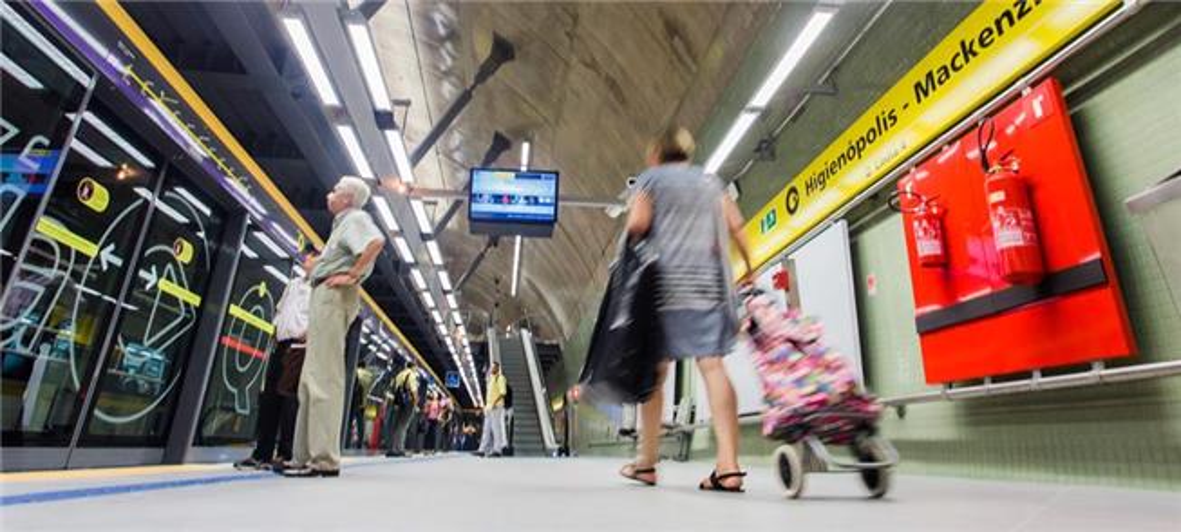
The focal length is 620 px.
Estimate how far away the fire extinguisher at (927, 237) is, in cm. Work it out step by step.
Edge pixels: (924, 199), (933, 267)
Real size ≈ 37.7 cm
Size in pixels = √((933 - 924)² + (267 - 199)²) = 69 px
Depth = focal length · real size / size in pixels = 620 · 37.7 / 69 = 338.8 cm
